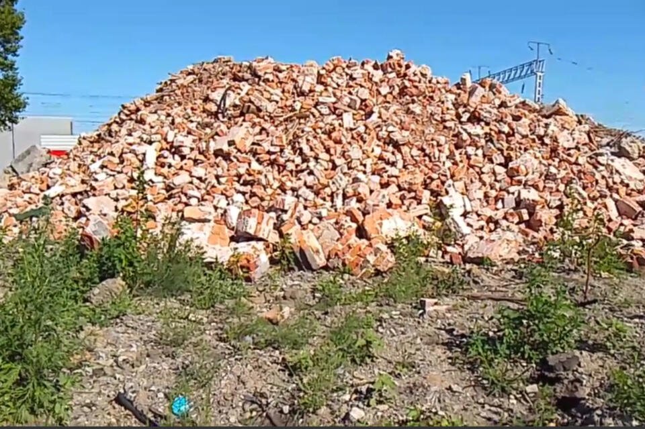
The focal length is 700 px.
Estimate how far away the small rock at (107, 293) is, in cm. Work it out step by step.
Edges: (90, 302), (122, 280)
Actual span ≈ 28.7 cm
Span in the image = √((122 - 90)² + (302 - 280)²) = 39 px
Distance = focal length × actual span / span in the image = 700 × 28.7 / 39 = 515.1 cm
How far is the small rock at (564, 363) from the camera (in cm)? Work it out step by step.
Edges: (545, 364), (579, 359)
Actual span ≈ 18.6 cm
Span in the image = √((579 - 545)² + (364 - 359)²) = 34 px
Distance = focal length × actual span / span in the image = 700 × 18.6 / 34 = 382.9 cm
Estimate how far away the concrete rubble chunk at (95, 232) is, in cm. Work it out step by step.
Edges: (104, 219), (85, 246)
Actual span ≈ 29.1 cm
Span in the image = √((104 - 85)² + (246 - 219)²) = 33 px
Distance = focal length × actual span / span in the image = 700 × 29.1 / 33 = 617.3 cm
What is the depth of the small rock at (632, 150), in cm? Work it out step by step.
Edges: (616, 148), (644, 148)
Actual span ≈ 33.4 cm
Span in the image = 644 - 616 = 28 px
Distance = focal length × actual span / span in the image = 700 × 33.4 / 28 = 835.0 cm
